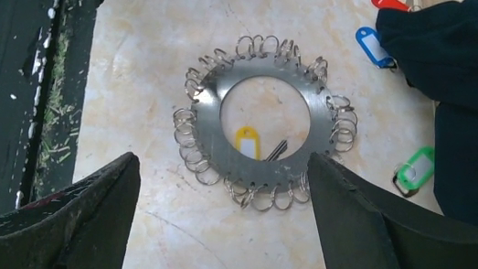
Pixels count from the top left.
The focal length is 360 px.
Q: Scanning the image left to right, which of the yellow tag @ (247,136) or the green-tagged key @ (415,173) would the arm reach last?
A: the green-tagged key
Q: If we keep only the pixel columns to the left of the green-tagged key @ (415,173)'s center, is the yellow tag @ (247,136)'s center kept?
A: yes
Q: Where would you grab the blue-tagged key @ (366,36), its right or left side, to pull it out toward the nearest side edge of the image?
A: right
